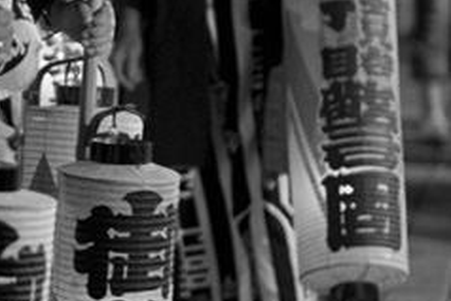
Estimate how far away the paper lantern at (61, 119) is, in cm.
561.7
